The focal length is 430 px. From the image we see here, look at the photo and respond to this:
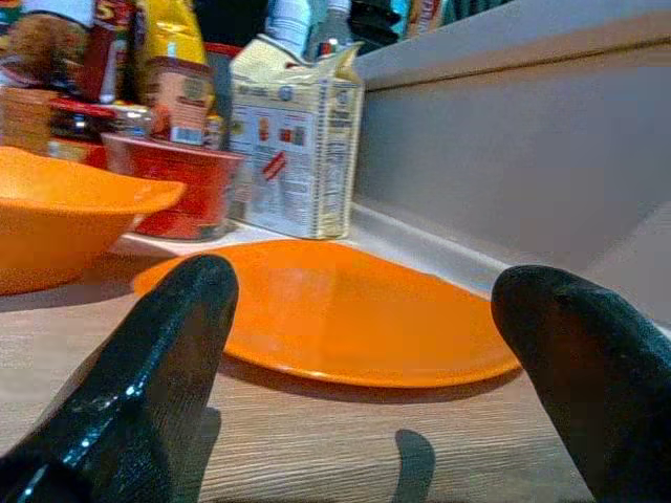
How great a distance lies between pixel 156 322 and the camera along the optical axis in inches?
2.65

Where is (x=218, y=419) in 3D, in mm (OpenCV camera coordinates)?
(-41, 61, 146)

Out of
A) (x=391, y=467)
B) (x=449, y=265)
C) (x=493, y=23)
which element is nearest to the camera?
(x=391, y=467)

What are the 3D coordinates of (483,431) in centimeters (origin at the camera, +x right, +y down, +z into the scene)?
(5.9, 7.5, 16.9)

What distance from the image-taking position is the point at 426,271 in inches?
16.20

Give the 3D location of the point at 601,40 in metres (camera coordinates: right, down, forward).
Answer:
(0.175, -0.136, 0.278)

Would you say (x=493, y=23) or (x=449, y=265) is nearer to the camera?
(x=493, y=23)

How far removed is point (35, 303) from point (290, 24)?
59.8cm

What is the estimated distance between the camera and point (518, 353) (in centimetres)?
10.0

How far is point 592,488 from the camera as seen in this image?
0.08m

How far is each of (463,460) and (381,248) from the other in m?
0.34

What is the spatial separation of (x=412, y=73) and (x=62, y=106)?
363 mm

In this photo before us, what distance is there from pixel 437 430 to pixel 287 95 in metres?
0.37

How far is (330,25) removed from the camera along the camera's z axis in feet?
1.76

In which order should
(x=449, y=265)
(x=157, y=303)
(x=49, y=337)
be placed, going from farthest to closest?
(x=449, y=265) > (x=49, y=337) > (x=157, y=303)

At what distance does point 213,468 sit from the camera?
126mm

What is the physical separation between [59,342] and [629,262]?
1.040 feet

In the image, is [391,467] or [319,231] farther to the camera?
[319,231]

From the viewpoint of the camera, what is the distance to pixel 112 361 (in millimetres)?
60

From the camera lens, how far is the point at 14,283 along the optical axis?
0.657 ft

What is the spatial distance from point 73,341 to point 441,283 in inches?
9.81

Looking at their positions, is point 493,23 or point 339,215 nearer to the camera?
point 493,23

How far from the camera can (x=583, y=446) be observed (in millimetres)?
78
